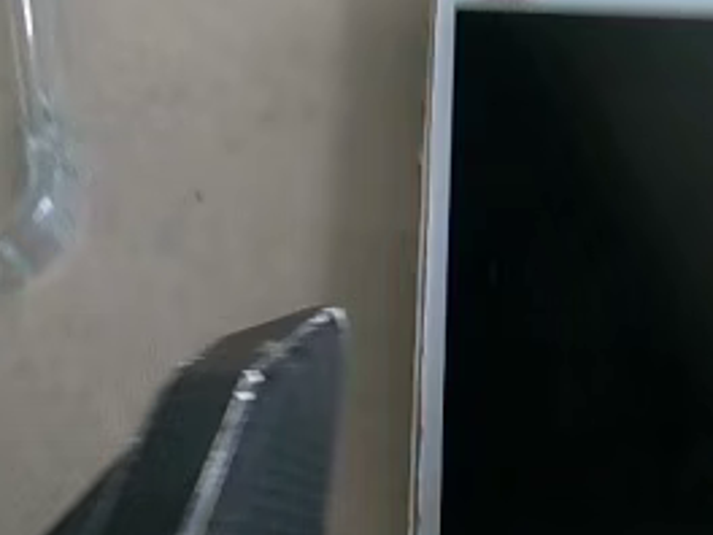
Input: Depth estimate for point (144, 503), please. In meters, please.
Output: Close to 0.070 meters.
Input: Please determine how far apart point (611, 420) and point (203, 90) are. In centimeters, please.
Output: Around 7.6 centimeters, point to point.
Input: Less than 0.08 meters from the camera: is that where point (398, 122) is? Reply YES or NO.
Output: NO
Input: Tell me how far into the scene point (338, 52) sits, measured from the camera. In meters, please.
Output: Estimated at 0.159 meters.
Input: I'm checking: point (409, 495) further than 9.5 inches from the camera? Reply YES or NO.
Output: NO
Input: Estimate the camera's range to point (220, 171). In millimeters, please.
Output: 150 millimeters.
